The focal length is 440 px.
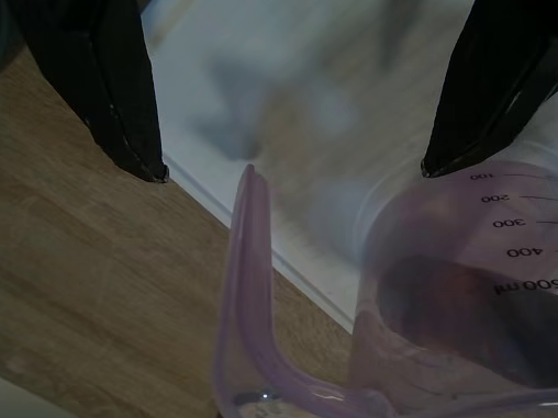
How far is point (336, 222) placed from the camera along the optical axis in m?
0.223

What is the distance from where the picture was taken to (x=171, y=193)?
0.242m

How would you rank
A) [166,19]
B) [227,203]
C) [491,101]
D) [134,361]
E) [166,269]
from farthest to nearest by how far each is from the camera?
[134,361] > [166,269] > [227,203] > [166,19] > [491,101]

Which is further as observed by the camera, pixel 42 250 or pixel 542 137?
pixel 42 250

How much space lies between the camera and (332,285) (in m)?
0.250

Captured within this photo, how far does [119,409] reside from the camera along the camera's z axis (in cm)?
40.4

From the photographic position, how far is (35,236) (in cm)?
27.9

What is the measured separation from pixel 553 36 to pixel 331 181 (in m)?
0.142

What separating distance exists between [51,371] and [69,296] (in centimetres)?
12.2

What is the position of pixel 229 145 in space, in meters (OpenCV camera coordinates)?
(-0.023, -0.029, 0.203)

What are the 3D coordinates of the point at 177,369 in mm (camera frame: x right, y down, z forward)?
(-84, 132, 347)

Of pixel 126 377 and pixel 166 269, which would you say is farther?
pixel 126 377

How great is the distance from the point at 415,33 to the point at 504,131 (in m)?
0.093

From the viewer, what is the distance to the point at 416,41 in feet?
0.547

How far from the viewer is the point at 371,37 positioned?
6.62 inches

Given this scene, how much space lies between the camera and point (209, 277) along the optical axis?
27.7 centimetres

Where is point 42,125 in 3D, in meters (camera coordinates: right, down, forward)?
(-0.126, -0.045, 0.227)

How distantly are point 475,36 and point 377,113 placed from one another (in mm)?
98

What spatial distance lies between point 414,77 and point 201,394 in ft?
1.011

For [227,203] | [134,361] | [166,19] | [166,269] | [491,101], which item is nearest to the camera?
[491,101]

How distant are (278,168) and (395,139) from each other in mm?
54

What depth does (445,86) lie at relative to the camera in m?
0.102

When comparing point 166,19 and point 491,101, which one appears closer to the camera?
point 491,101
